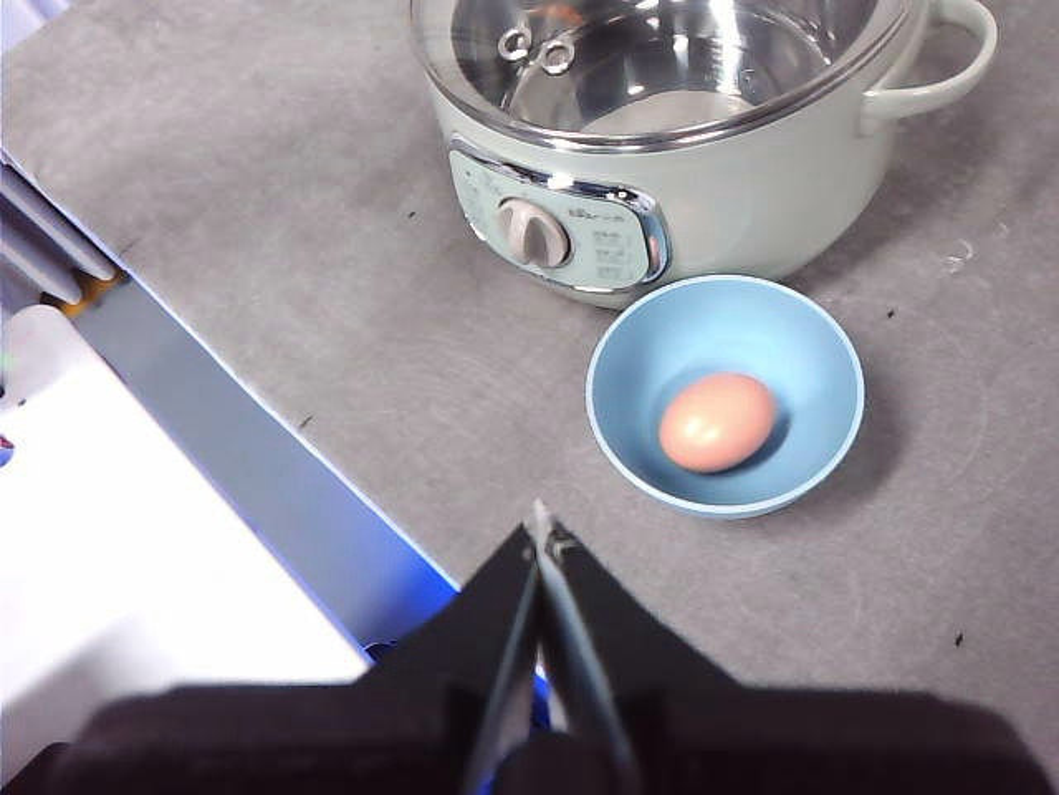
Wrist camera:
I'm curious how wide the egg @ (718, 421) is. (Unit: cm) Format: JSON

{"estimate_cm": 5.6}

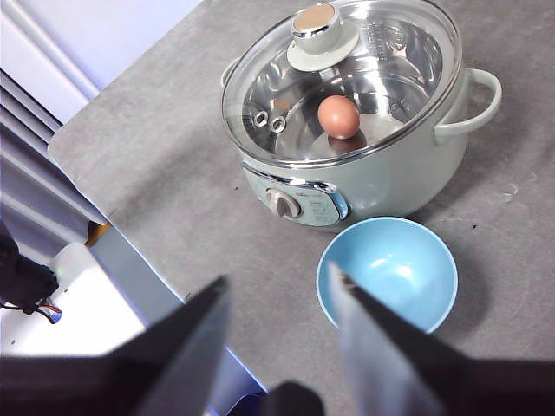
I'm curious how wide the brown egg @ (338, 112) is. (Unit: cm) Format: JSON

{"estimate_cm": 5.1}

